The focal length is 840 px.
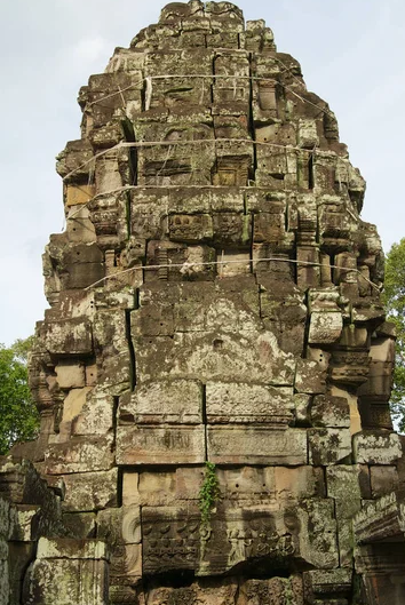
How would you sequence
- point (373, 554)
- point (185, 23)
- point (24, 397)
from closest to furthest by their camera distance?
point (373, 554) → point (185, 23) → point (24, 397)

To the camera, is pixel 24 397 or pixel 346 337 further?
pixel 24 397

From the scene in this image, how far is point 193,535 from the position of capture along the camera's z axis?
8390mm

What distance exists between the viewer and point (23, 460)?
23.6ft

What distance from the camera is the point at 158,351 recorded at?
920cm

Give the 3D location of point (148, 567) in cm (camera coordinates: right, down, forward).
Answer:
(-54, 263, 830)

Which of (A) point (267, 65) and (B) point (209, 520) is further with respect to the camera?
(A) point (267, 65)

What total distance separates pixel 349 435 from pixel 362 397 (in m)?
1.40

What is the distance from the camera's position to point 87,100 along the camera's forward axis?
39.6 ft

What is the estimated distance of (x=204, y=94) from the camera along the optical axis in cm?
1146

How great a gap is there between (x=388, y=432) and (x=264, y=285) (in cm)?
216

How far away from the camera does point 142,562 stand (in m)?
8.30

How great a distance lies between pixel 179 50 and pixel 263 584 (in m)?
7.36

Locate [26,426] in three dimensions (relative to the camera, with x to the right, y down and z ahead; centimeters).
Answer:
(-436, 307, 2084)

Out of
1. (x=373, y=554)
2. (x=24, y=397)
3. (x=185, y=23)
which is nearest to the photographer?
(x=373, y=554)

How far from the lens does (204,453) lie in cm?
867

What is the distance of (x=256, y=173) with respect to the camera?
10.8 m

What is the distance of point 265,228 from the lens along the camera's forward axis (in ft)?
33.3

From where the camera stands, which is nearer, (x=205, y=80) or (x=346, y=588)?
(x=346, y=588)

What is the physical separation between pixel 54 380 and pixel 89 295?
121 centimetres

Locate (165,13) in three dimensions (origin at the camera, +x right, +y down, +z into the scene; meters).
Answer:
(-0.57, -4.45, 12.92)

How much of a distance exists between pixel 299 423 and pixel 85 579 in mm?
3246

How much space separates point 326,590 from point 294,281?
12.0ft
